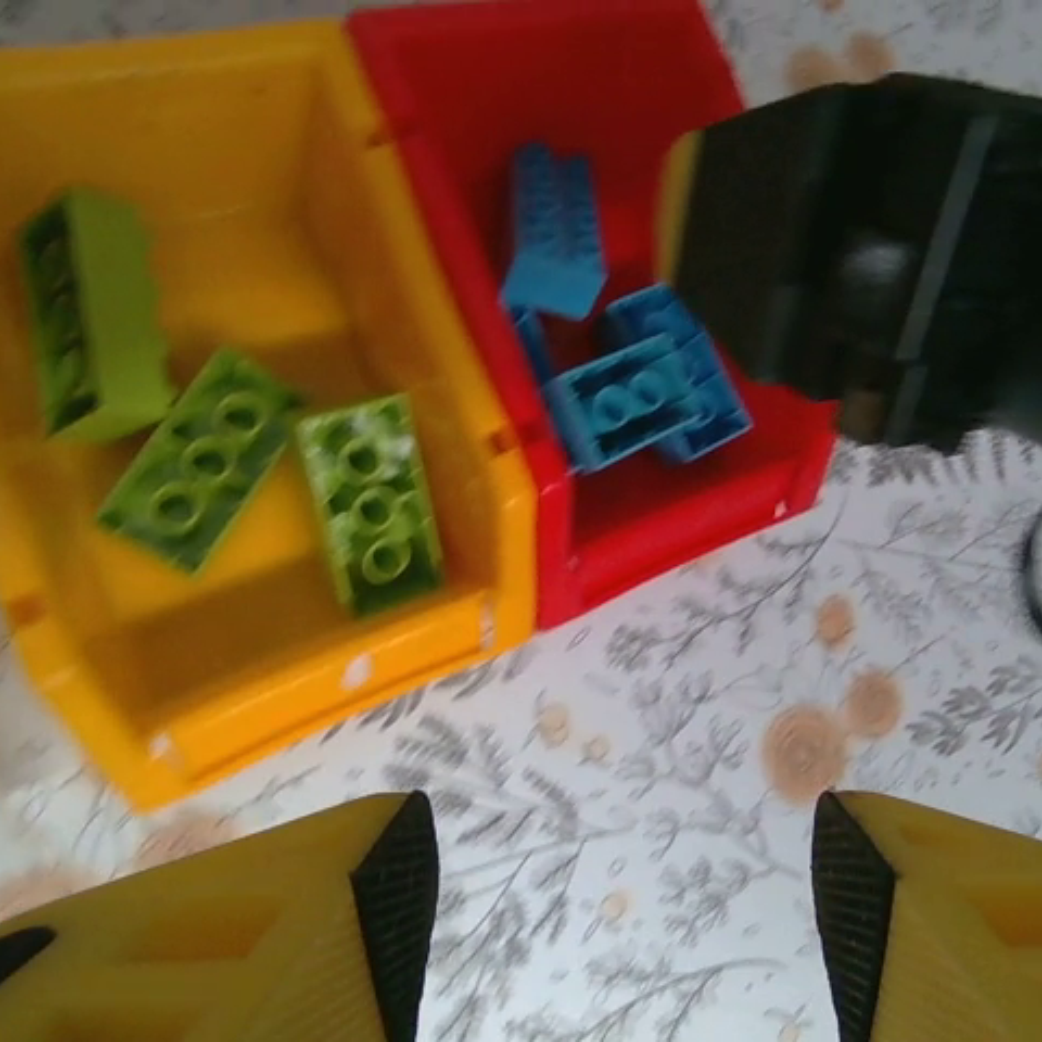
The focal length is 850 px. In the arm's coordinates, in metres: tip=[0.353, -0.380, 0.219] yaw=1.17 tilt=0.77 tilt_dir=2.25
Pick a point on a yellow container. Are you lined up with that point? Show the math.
Yellow container: at (278, 684)
Where the gripper would land if lowered straight down: (361, 750)
Error right in the image ≈ -0.028 m
Error up in the image ≈ 0.020 m
Image right, in the arm's axes = (cos(yaw), sin(yaw)) = (cos(1.17), sin(1.17)) = (0.390, 0.921)
Image up, in the arm's axes = (-sin(yaw), cos(yaw)) = (-0.921, 0.390)
Move = error right × image right + error up × image up = -0.028 × (0.390, 0.921) + 0.020 × (-0.921, 0.390) = (-0.029, -0.018) m
New position = tip + move = (0.353, -0.380) + (-0.029, -0.018) = (0.324, -0.398) m
Length of the move = √((-0.029)² + (-0.018)²) = 0.034 m
Lined up (within 0.02 m)? 0.034 ≥ 0.02, so no
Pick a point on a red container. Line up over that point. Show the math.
Red container: at (450, 87)
Where the gripper would land if lowered straight down: (361, 750)
Error right in the image ≈ 0.009 m
Error up in the image ≈ 0.200 m
Image right, in the arm's axes = (cos(yaw), sin(yaw)) = (cos(1.17), sin(1.17)) = (0.390, 0.921)
Image up, in the arm's axes = (-sin(yaw), cos(yaw)) = (-0.921, 0.390)
Move = error right × image right + error up × image up = 0.009 × (0.390, 0.921) + 0.200 × (-0.921, 0.390) = (-0.181, 0.086) m
New position = tip + move = (0.353, -0.380) + (-0.181, 0.086) = (0.172, -0.294) m
Length of the move = √((-0.181)² + 0.086²) = 0.200 m
Lined up before the move (within 0.02 m)? 0.200 ≥ 0.02, so no
